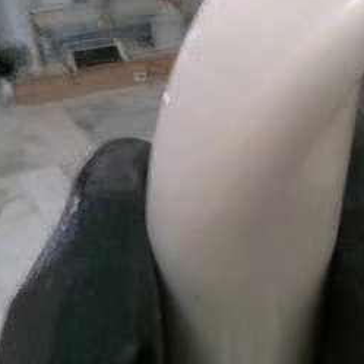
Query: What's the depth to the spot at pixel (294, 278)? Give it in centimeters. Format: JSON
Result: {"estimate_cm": 6}
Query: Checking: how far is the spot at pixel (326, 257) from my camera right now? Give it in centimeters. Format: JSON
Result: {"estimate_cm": 7}
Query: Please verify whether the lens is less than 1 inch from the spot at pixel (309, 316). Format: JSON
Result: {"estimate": false}
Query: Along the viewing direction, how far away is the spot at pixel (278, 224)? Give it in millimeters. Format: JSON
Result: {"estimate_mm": 60}
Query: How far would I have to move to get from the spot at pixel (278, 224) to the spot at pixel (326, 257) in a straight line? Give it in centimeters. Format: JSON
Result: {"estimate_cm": 1}
